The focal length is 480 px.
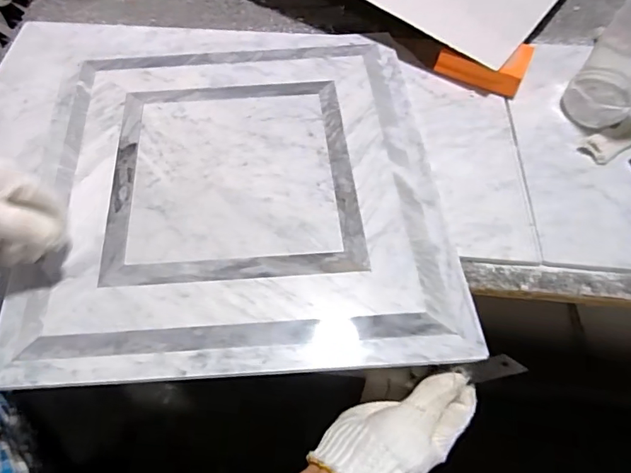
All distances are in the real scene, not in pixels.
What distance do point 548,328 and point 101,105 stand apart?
105.9 cm

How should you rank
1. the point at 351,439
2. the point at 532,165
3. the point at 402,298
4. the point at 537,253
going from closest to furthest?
1. the point at 351,439
2. the point at 402,298
3. the point at 537,253
4. the point at 532,165

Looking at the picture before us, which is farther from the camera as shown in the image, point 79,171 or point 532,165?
point 532,165

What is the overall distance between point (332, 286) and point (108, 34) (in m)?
0.458

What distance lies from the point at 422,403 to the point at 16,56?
611mm

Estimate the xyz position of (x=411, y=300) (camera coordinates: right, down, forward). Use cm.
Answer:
(8.0, 5.3, 43.1)

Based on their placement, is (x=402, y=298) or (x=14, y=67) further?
(x=14, y=67)

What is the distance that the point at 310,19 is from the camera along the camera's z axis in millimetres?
635

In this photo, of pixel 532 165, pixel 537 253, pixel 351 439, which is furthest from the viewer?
pixel 532 165

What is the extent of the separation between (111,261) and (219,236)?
100 millimetres

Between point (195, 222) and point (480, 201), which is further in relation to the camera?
point (480, 201)

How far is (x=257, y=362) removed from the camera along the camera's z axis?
396mm

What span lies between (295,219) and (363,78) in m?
0.212

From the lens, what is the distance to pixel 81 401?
1110mm

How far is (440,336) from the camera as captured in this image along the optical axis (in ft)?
1.371

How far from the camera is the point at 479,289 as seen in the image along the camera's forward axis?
474 millimetres

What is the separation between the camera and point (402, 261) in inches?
17.77

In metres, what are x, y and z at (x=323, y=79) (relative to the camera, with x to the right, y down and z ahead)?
(0.008, -0.186, 0.559)

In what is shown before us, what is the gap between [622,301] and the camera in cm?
48.4

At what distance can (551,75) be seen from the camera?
0.600 metres

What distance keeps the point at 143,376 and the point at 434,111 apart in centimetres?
41.2

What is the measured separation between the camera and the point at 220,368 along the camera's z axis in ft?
1.282

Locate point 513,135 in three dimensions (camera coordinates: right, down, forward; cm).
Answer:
(21.4, -11.2, 54.7)
